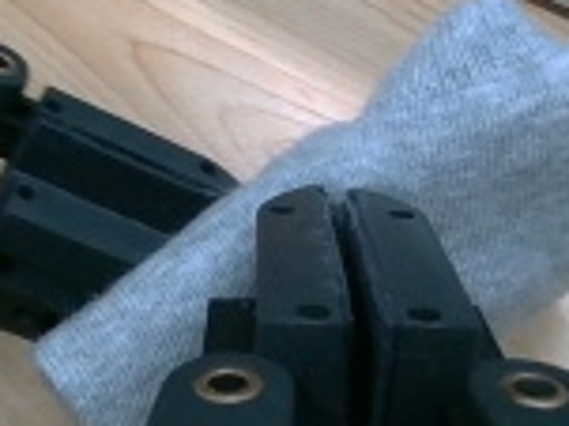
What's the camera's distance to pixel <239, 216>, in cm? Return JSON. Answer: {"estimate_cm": 9.8}
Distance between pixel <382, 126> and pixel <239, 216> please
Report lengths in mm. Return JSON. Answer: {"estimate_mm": 21}
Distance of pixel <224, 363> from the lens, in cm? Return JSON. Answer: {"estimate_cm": 7.0}
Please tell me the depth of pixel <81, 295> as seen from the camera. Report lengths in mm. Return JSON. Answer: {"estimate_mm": 106}
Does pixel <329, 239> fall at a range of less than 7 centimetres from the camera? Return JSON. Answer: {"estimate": false}
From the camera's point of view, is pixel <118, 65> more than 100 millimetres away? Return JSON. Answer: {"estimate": true}
